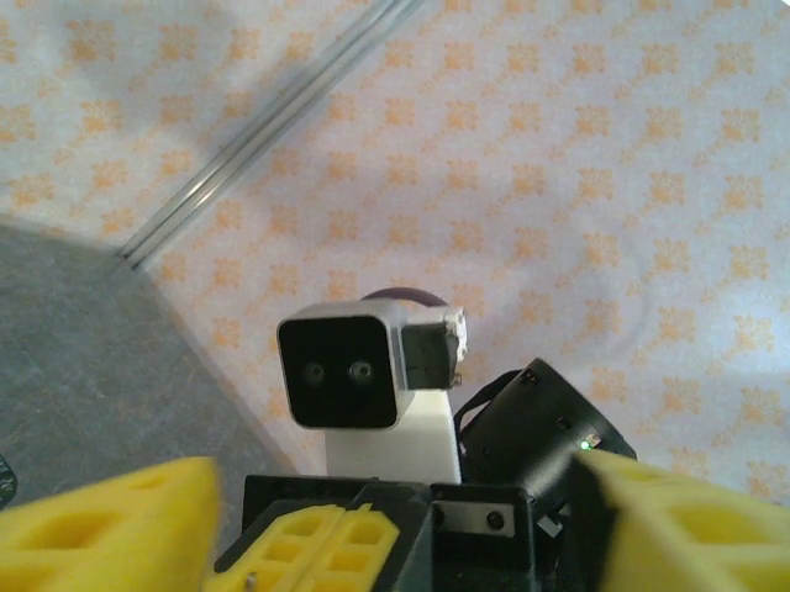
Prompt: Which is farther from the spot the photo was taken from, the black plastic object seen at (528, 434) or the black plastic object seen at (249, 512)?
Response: the black plastic object seen at (528, 434)

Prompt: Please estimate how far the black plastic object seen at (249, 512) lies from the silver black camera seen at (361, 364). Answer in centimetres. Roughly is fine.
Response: about 7 cm

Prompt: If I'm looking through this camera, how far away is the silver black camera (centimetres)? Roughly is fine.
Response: about 16 cm

